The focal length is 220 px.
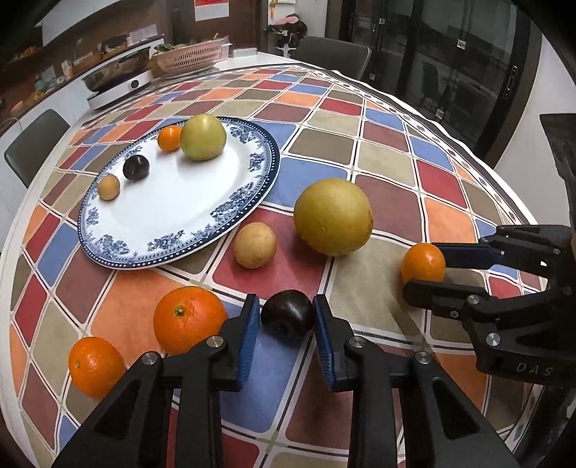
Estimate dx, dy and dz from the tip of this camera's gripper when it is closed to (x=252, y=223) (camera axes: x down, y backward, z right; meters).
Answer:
(-0.048, -0.003, -0.020)

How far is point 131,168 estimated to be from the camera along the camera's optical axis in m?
0.17

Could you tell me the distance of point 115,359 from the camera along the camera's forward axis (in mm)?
85

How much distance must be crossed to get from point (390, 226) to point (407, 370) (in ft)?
0.41

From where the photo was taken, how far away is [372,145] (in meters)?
0.24

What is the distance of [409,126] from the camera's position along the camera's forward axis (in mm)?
295

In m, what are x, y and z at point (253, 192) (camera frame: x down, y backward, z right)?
(-0.039, -0.161, -0.024)

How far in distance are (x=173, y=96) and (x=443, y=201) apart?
0.53 metres

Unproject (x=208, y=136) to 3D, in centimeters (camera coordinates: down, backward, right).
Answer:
(-10.1, -18.0, -7.1)

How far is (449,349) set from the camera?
0.355 ft

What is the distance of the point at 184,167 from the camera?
0.20m

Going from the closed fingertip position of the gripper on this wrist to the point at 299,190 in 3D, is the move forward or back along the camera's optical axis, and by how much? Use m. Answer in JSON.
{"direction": "forward", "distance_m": 0.052}

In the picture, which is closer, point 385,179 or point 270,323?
point 270,323

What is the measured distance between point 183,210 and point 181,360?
0.416ft

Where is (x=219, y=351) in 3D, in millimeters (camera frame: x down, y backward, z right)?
(39, -72, -24)

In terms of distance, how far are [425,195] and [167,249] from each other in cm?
23.7

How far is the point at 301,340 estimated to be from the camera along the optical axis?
11.7 cm

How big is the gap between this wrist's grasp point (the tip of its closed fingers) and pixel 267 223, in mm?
61

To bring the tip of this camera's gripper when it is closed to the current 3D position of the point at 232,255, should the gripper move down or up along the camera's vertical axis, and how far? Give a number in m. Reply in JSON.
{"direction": "up", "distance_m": 0.028}

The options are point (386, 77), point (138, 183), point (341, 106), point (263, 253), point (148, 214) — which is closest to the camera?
point (263, 253)

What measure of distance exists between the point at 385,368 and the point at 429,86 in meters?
1.49

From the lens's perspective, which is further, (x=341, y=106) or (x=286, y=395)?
(x=341, y=106)

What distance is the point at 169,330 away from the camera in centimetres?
8.8

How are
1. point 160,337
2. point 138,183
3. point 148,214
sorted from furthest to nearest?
1. point 138,183
2. point 148,214
3. point 160,337

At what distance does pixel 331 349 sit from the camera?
7.6 cm

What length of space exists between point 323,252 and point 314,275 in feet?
0.06

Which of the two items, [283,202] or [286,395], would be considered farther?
[283,202]
